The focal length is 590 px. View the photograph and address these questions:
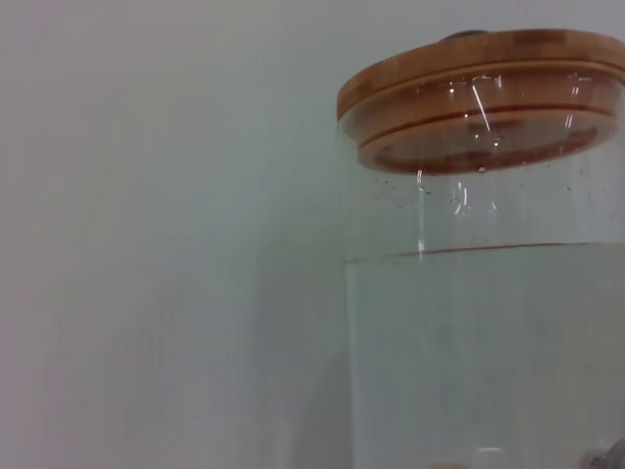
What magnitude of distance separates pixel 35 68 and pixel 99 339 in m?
0.178

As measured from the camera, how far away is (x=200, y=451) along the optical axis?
371mm

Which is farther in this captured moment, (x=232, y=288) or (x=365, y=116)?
(x=232, y=288)

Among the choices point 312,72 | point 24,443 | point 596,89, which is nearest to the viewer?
point 596,89

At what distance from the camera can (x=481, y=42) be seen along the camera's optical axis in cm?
24.3

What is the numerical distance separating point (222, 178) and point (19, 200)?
12.5 cm

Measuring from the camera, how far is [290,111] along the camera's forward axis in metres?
0.406

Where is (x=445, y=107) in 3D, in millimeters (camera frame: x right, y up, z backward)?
(60, 55, -256)

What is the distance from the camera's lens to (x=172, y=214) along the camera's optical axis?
386mm

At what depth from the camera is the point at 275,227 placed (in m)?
0.395

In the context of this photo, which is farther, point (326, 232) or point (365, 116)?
point (326, 232)

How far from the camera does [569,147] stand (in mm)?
306

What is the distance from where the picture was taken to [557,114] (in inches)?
9.91

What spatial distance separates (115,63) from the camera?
0.393 m

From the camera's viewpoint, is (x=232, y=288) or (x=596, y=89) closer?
(x=596, y=89)

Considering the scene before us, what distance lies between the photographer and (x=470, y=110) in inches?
9.95

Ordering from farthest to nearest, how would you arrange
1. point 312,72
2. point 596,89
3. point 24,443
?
point 312,72
point 24,443
point 596,89

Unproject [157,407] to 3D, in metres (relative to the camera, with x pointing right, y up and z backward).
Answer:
(-0.092, -0.106, -0.371)

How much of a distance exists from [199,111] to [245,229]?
84 mm

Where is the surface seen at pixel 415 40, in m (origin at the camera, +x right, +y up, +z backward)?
(0.077, 0.139, -0.423)

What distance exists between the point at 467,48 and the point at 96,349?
274 millimetres

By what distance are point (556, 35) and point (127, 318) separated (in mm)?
283

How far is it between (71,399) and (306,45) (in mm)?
276
